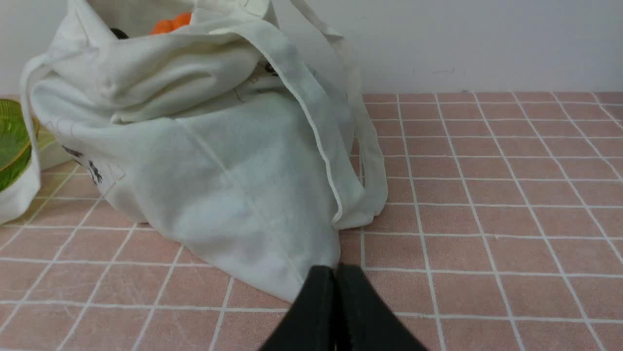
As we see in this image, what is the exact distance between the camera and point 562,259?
0.33 m

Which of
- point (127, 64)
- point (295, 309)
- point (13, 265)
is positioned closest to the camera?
point (295, 309)

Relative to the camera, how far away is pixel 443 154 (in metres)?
0.46

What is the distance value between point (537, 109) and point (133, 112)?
0.45 meters

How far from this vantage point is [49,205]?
40.6 centimetres

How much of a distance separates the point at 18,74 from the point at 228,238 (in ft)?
1.57

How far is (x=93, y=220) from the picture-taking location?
38.8 cm

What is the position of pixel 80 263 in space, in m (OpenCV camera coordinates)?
(-0.187, 0.062, 0.344)

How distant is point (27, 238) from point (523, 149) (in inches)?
18.44

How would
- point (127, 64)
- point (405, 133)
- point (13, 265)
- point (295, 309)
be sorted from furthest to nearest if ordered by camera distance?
1. point (405, 133)
2. point (13, 265)
3. point (127, 64)
4. point (295, 309)

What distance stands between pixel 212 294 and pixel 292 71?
6.47 inches

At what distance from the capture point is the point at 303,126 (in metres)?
0.30

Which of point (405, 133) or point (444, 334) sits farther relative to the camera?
point (405, 133)

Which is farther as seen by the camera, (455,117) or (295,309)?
(455,117)

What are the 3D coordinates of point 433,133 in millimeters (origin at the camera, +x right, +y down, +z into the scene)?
(125, -55, 491)

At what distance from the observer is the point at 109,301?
0.31 m

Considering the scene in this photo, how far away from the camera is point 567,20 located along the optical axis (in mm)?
498

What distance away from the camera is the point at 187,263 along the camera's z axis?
339 mm

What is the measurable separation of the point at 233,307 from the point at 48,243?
0.18 m

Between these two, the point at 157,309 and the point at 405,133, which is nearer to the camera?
the point at 157,309

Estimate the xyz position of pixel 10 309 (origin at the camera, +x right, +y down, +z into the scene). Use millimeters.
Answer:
(-216, 88, 308)

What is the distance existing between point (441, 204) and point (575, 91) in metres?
0.30

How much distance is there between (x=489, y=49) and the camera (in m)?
0.53
